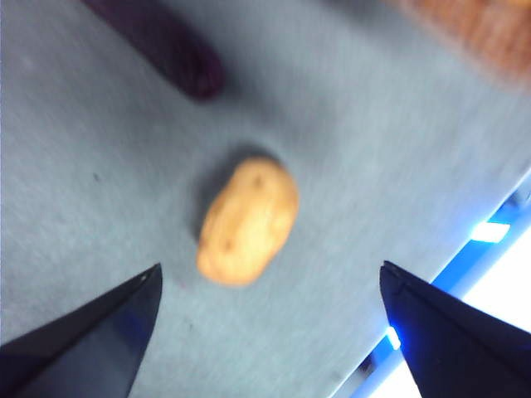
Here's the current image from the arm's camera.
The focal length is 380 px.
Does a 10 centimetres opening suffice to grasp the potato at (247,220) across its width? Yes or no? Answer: yes
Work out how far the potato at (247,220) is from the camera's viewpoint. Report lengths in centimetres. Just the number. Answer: 24.5
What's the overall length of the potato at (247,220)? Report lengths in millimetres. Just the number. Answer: 92
